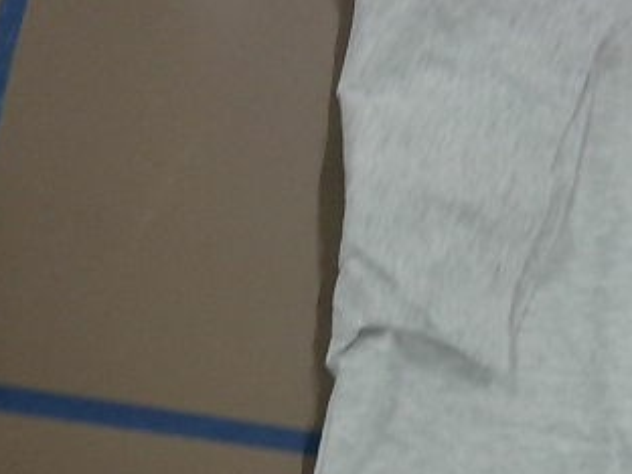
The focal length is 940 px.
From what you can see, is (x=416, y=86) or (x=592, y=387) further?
(x=416, y=86)

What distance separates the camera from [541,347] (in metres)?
0.41

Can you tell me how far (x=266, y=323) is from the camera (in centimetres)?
37.7

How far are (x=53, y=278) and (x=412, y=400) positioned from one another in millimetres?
147

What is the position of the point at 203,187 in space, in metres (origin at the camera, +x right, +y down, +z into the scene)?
(-0.045, -0.020, 0.392)

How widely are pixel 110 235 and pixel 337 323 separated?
3.73 inches

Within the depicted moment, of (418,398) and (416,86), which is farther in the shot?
(416,86)

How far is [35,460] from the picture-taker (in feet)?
1.09

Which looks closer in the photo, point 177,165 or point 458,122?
point 177,165

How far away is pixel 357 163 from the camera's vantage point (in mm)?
407

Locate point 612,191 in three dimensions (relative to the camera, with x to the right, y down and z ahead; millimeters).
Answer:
(143, -22, 451)

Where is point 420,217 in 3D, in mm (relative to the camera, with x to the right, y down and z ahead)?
(45, -8, 407)

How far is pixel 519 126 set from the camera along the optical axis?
446 millimetres

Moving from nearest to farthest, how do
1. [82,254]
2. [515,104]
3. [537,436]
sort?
[82,254] < [537,436] < [515,104]

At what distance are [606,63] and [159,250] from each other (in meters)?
0.25

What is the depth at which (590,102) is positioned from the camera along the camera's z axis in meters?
0.47

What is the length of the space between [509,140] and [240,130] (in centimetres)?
12.7

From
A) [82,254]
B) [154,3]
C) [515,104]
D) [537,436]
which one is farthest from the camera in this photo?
[515,104]

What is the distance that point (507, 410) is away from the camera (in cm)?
39.0

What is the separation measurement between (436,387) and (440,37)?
0.551 feet

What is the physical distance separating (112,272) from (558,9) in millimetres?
260

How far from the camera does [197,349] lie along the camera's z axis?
0.36 m

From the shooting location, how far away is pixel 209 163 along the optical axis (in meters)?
0.40
